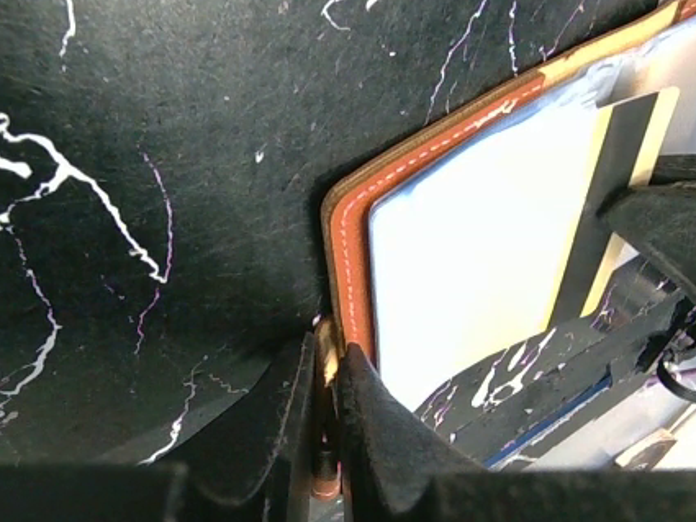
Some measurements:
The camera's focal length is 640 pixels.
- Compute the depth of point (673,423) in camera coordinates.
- 82.3 centimeters
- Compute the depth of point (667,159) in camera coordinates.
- 17.0 centimeters
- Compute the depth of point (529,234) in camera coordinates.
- 15.9 centimeters
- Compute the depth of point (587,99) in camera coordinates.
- 14.2 centimeters
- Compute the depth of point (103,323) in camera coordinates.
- 10.5 centimeters
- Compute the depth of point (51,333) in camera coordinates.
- 10.0 centimeters
